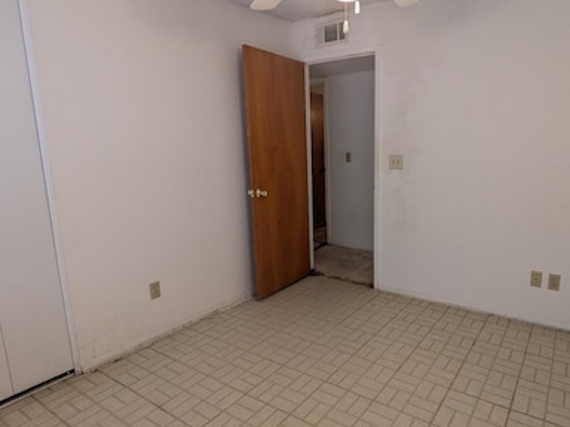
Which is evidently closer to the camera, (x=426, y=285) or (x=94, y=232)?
(x=94, y=232)

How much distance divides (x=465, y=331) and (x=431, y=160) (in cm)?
123

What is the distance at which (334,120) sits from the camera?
4303 mm

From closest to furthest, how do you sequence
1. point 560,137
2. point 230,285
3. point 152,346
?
point 560,137 → point 152,346 → point 230,285

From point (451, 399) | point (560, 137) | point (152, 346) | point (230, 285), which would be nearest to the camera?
point (451, 399)

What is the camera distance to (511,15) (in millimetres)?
2111

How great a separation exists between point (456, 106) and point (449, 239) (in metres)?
0.97

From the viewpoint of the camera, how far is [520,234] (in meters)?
2.26

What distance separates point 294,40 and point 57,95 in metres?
1.94

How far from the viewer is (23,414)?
6.59ft

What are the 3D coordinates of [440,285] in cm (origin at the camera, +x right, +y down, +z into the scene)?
(123, 56, 270)

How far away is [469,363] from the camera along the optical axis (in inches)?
77.3

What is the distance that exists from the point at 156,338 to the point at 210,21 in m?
2.19

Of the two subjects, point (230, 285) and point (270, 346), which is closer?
point (270, 346)

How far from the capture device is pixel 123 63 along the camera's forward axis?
2304 mm

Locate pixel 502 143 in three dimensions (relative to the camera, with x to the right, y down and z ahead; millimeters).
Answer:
(1470, -474, 2255)

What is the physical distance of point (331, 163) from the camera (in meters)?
4.48

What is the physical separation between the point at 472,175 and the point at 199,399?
218cm

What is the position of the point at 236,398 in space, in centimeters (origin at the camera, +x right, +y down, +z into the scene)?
(-22, 94, 193)

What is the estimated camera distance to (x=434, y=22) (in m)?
2.41

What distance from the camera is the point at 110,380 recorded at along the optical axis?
221 cm

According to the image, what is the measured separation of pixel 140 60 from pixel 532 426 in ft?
9.34

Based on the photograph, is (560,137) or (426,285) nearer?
(560,137)
